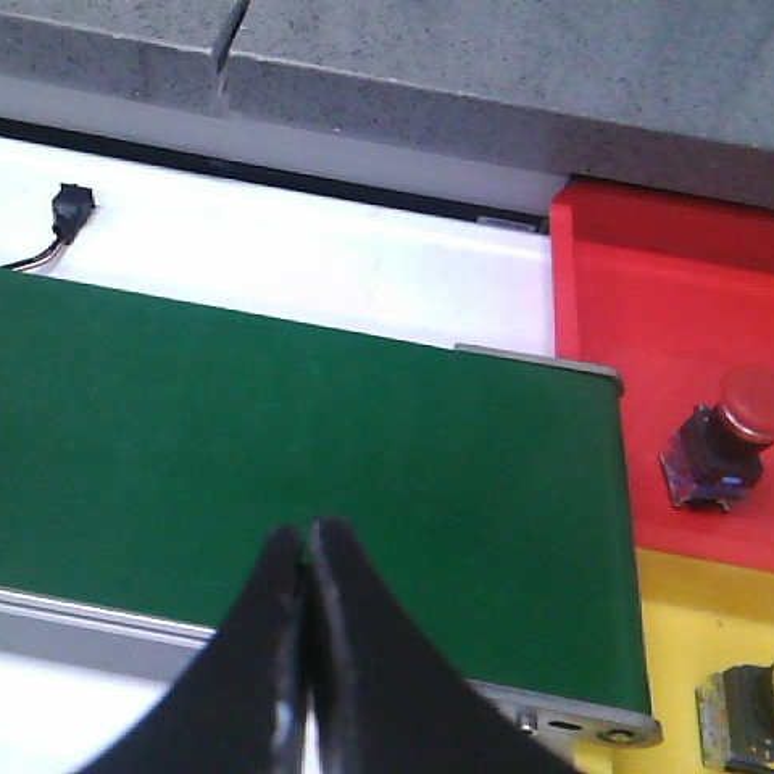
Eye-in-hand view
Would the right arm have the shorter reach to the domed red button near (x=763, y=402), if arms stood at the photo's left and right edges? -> yes
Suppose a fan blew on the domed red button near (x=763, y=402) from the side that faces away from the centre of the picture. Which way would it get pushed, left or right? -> left
